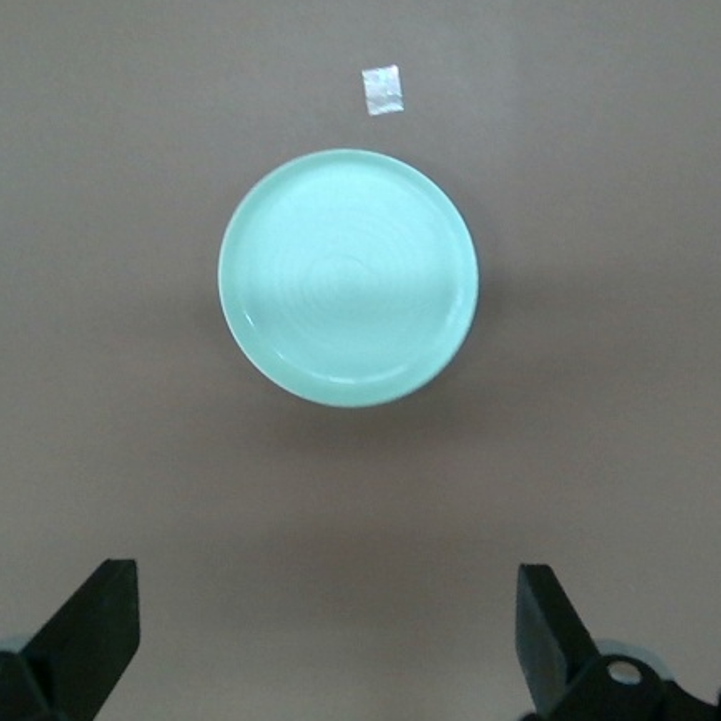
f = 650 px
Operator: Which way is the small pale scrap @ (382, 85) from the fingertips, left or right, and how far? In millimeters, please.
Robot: right: 18 mm
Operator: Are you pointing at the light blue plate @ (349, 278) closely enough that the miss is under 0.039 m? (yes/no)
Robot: no
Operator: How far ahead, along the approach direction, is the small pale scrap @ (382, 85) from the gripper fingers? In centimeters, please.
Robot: 29.8 cm
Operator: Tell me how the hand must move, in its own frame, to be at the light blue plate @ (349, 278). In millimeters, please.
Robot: left: 6 mm; up: 76 mm; forward: 318 mm
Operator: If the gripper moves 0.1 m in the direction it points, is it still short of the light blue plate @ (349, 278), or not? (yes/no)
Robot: yes
